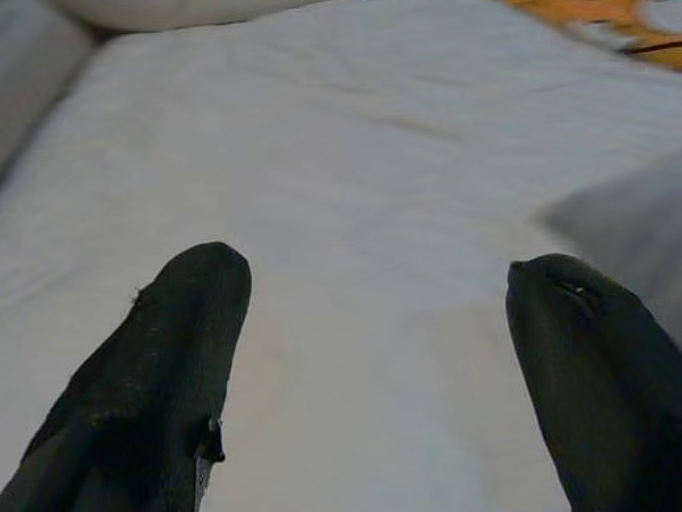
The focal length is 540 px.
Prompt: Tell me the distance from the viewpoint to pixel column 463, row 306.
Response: 34.6 cm

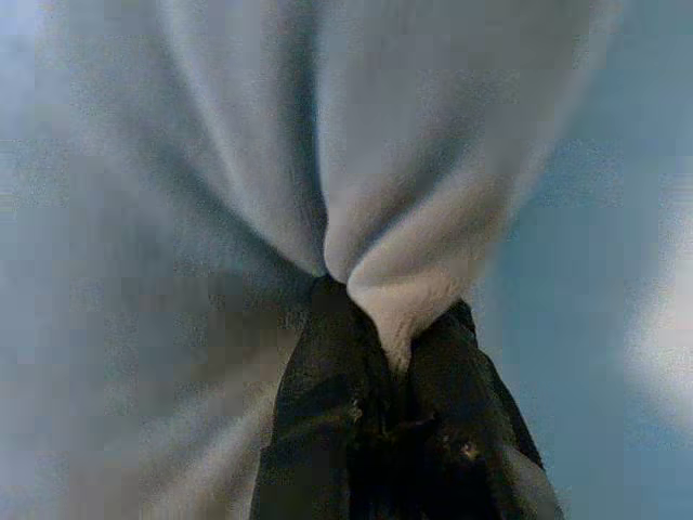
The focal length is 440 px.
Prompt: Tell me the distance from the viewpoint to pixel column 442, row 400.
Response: 6.1 cm

